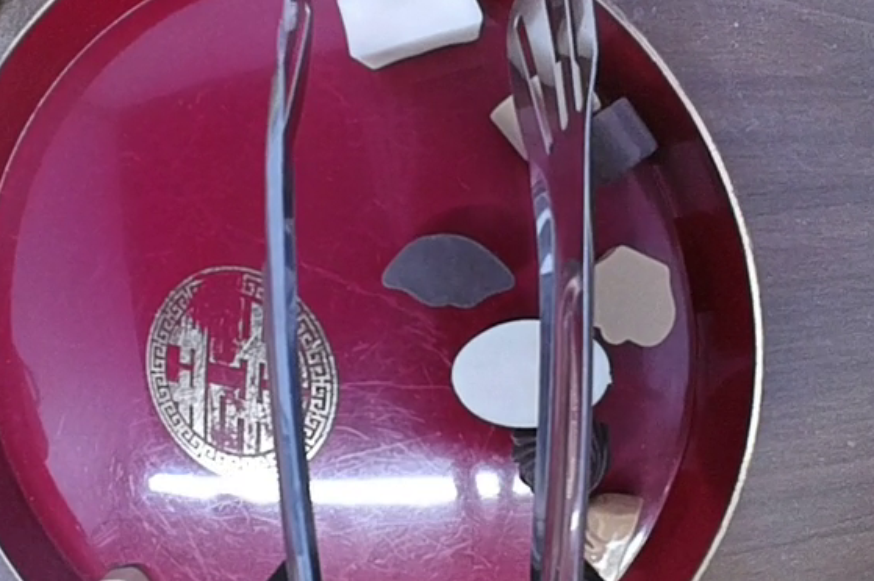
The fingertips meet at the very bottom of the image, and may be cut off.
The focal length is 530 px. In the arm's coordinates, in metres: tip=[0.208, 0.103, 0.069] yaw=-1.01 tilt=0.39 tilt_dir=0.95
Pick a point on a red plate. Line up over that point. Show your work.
Red plate: at (99, 245)
Going straight down, the gripper lands at: (465, 468)
Offset right in the image: about -0.127 m
Offset up in the image: about 0.072 m
Image right, in the arm's axes = (cos(yaw), sin(yaw)) = (cos(-1.01), sin(-1.01)) = (0.532, -0.847)
Image up, in the arm's axes = (-sin(yaw), cos(yaw)) = (0.847, 0.532)
Move = offset right * image right + offset up * image up = -0.127 * (0.532, -0.847) + 0.072 * (0.847, 0.532) = (-0.007, 0.146) m
Target = tip + move = (0.208, 0.103) + (-0.007, 0.146) = (0.201, 0.249) m
Distance to move = sqrt((-0.007)^2 + 0.146^2) = 0.146 m
Lined up before the move (within 0.02 m)? 0.146 >= 0.02, so no
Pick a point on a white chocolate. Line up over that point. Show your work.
White chocolate: at (419, 11)
Going straight down, the gripper lands at: (465, 468)
Offset right in the image: about -0.007 m
Offset up in the image: about 0.128 m
Image right, in the arm's axes = (cos(yaw), sin(yaw)) = (cos(-1.01), sin(-1.01)) = (0.532, -0.847)
Image up, in the arm's axes = (-sin(yaw), cos(yaw)) = (0.847, 0.532)
Move = offset right * image right + offset up * image up = -0.007 * (0.532, -0.847) + 0.128 * (0.847, 0.532) = (0.105, 0.074) m
Target = tip + move = (0.208, 0.103) + (0.105, 0.074) = (0.313, 0.177) m
Distance to move = sqrt(0.105^2 + 0.074^2) = 0.128 m
Lined up before the move (within 0.02 m)? 0.128 >= 0.02, so no
